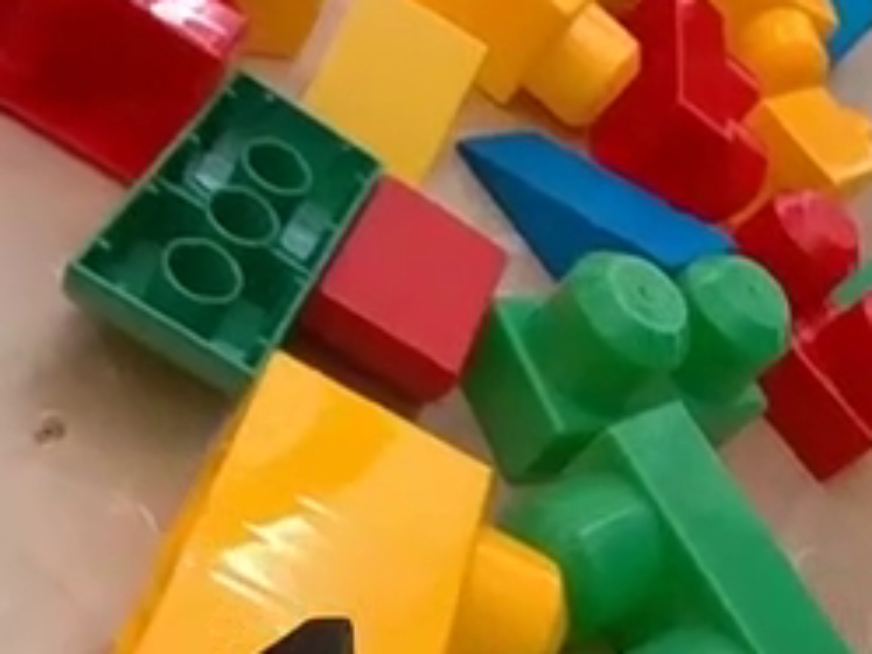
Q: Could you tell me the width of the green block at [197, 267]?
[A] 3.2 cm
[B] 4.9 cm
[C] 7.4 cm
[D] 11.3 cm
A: A
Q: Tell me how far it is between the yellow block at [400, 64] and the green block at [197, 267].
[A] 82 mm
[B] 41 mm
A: A
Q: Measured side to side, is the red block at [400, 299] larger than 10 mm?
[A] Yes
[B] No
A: A
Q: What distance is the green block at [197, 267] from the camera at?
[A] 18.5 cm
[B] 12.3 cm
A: A
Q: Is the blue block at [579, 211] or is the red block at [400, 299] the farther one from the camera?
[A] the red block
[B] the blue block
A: B
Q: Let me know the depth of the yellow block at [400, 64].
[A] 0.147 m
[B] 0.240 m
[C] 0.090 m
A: B
